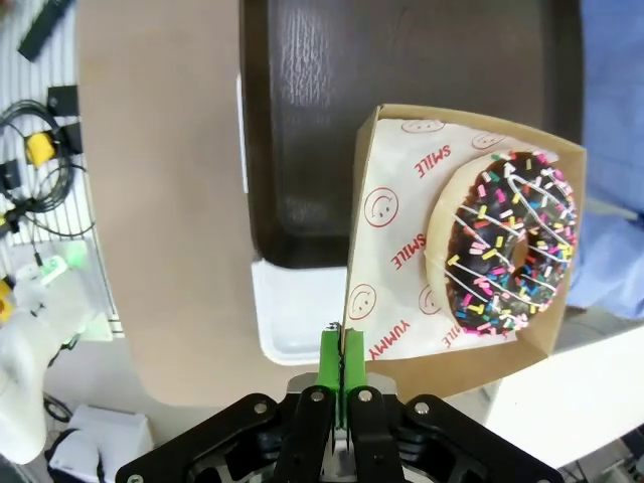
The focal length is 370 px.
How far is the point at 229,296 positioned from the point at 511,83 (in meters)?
0.54

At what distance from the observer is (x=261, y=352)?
587mm

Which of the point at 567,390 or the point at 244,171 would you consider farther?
the point at 567,390

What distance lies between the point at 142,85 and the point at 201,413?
1825 millimetres

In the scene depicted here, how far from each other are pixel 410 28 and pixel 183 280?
487 millimetres

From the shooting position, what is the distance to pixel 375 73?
0.44 m

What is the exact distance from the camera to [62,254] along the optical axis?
2.026 ft

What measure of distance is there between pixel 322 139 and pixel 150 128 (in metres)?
0.24

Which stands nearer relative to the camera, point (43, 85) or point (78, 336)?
point (43, 85)

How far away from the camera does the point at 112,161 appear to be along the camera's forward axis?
1.463 ft

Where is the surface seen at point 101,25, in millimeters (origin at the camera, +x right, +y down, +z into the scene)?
(-315, -312, 369)

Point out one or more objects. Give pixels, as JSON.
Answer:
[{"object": "sprinkled chocolate donut", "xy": [507, 247]}]

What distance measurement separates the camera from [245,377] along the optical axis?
0.60 metres

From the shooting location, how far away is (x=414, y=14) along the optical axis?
1.348 ft

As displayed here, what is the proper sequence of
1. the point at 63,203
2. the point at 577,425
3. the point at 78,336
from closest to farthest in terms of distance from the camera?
the point at 63,203 → the point at 78,336 → the point at 577,425

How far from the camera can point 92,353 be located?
5.193 ft

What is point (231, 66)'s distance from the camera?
0.42 metres

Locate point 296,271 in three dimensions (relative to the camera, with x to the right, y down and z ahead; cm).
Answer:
(-4.5, 3.2, 53.4)
